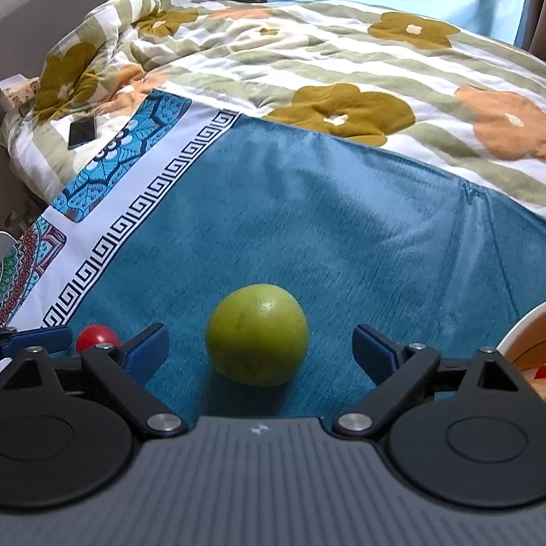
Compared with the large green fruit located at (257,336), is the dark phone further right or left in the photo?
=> left
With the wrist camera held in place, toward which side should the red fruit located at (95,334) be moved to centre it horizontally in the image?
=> right
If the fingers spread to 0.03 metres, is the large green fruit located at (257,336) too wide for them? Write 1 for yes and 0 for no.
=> 1
